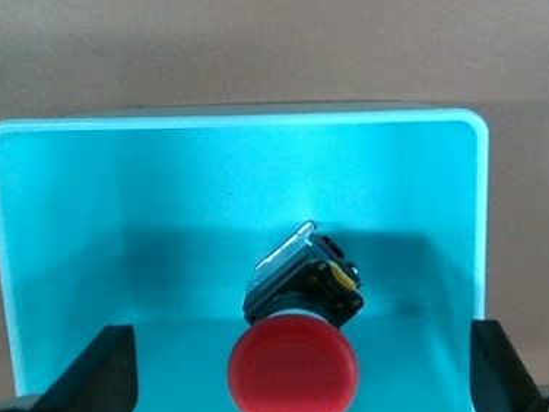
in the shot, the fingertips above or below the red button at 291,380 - above
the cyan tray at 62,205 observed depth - 19.1cm
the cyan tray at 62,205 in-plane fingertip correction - 8.5cm to the left / 3.1cm up
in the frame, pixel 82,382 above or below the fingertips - below
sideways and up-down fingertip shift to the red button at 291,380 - 0.4cm to the left / 1.3cm down
